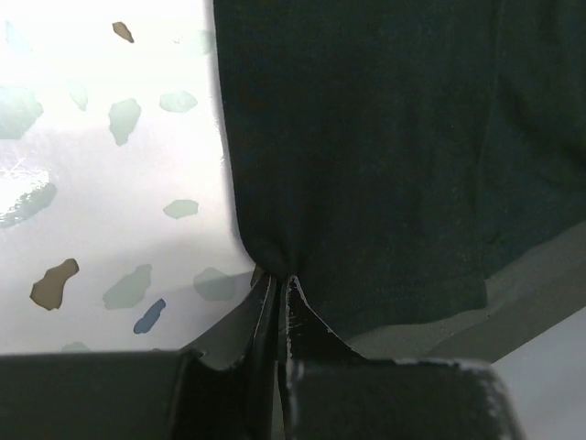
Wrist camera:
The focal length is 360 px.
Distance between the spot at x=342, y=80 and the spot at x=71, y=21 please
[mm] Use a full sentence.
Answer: The spot at x=342, y=80 and the spot at x=71, y=21 sit about 87 millimetres from each other.
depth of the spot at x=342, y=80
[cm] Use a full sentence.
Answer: The spot at x=342, y=80 has a depth from the camera of 13.5 centimetres.
